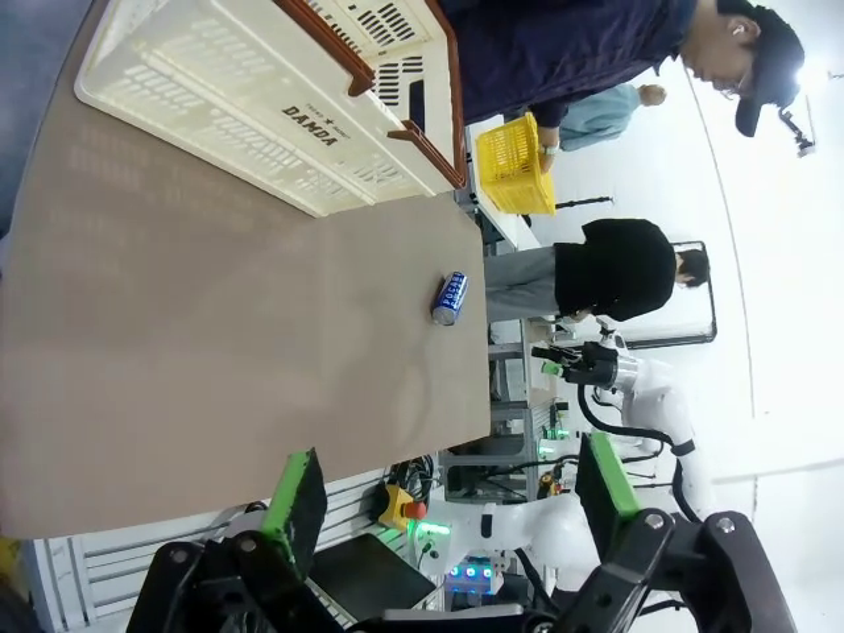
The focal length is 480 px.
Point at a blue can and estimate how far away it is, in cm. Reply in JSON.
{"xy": [452, 293], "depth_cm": 99.7}
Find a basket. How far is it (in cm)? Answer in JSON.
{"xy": [514, 183], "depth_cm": 146.5}
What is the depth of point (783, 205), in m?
3.85
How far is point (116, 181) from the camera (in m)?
0.34
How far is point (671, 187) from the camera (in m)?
4.43
